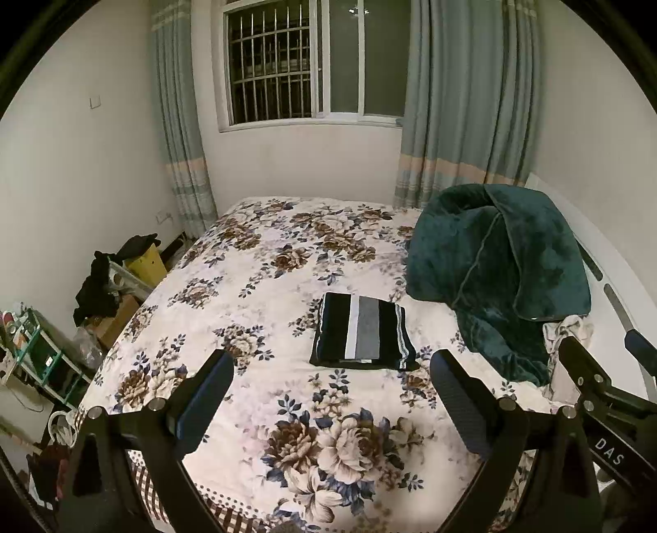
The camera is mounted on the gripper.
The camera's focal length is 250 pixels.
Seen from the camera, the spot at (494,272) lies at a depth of 0.769 meters.
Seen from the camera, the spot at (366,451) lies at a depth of 0.517 meters.
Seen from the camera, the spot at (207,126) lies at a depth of 1.472 meters.
